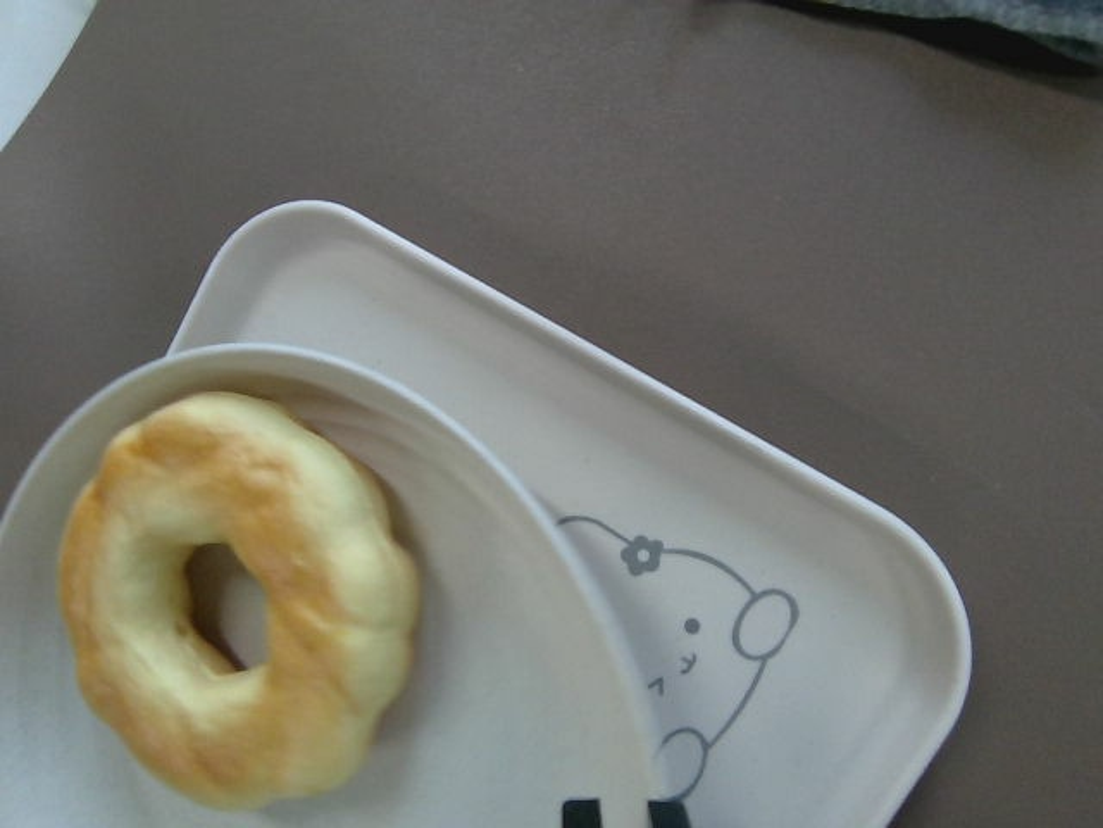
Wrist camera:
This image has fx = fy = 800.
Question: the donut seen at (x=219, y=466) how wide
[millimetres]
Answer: ~93 millimetres

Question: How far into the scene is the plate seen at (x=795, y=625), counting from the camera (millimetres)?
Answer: ~189 millimetres

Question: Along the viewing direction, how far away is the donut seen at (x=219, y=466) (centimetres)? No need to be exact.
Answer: ~18 centimetres

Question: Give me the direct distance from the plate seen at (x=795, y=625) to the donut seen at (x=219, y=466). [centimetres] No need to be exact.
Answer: ~14 centimetres

